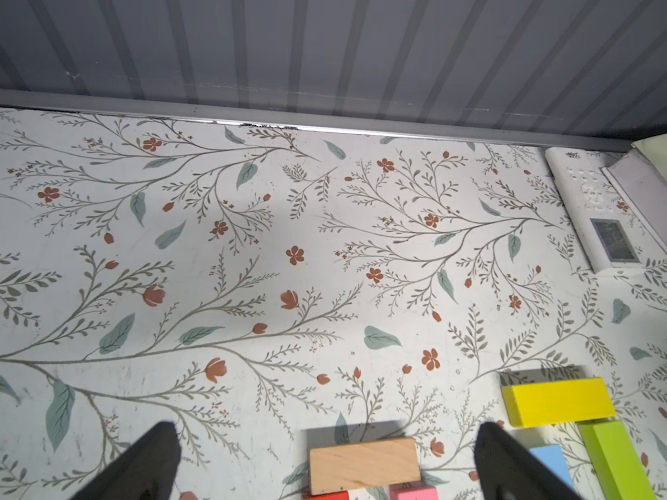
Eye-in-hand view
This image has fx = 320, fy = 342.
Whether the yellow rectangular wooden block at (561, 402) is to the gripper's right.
Yes
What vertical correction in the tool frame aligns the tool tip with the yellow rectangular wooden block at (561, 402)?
The gripper's vertical error to the yellow rectangular wooden block at (561, 402), expressed in its own frame, is 5.1 inches down.
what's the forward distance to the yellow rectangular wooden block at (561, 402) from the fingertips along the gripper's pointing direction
It's 4.7 inches.
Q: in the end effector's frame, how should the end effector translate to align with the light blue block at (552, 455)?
Approximately 6.7 inches to the right and 5.7 inches down.
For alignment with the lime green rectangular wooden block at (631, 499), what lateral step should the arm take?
About 8.9 inches to the right, I think.
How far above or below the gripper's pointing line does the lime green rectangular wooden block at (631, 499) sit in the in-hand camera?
6.7 inches down.
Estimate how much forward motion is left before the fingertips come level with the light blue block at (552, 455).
Estimated 3.5 inches.
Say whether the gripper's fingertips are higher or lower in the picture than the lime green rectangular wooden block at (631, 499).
In the picture, the gripper's fingertips appear higher than the lime green rectangular wooden block at (631, 499).
